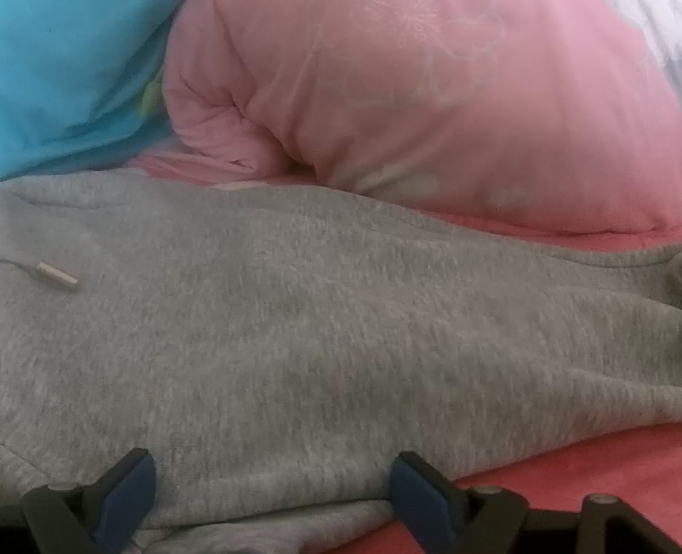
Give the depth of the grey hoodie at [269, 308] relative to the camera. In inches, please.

7.7

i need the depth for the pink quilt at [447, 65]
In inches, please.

11.3

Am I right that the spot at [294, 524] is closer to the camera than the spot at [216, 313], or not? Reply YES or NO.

YES

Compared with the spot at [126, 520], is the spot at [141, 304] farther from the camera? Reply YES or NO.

YES

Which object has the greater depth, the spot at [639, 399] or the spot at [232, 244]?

spot at [232, 244]

